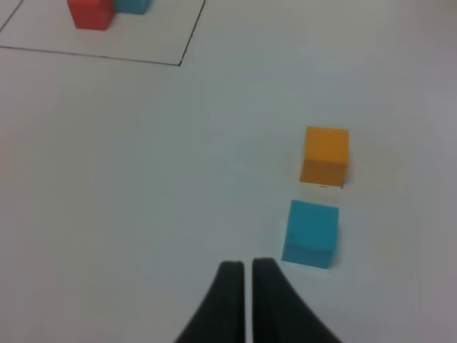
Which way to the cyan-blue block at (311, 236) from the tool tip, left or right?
right

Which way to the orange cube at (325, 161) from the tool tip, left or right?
right

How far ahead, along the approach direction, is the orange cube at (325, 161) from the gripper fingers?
10.6 inches

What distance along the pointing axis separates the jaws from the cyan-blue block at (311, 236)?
8.1 inches

